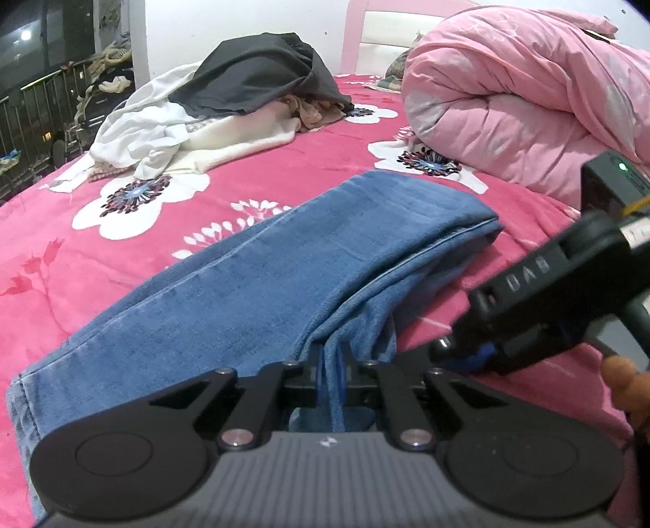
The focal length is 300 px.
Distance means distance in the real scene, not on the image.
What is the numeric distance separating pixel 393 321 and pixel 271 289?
0.088 m

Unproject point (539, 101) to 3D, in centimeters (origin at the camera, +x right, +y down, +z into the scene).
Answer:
(35.3, -29.8, 35.1)

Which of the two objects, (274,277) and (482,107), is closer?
(274,277)

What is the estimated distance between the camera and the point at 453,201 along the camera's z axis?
11.20 inches

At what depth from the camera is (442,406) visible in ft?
0.249

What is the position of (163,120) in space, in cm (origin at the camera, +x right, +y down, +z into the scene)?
(-31.2, -30.0, 45.6)

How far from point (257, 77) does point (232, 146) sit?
15.3 cm

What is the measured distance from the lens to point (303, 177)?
0.400 meters

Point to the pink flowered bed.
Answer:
(61, 259)

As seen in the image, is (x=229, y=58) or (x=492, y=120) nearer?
(x=492, y=120)

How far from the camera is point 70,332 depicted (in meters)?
0.199

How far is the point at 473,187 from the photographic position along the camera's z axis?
1.331ft

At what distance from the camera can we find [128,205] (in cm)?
35.5

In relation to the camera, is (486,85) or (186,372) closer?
(186,372)

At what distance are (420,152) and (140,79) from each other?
71.58 inches

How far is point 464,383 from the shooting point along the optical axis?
0.083 meters

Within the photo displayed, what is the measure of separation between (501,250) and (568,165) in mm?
279

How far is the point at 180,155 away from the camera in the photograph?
444 millimetres

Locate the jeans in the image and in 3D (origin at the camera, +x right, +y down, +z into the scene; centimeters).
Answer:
[284, 267], at (-3.3, -0.9, 22.9)
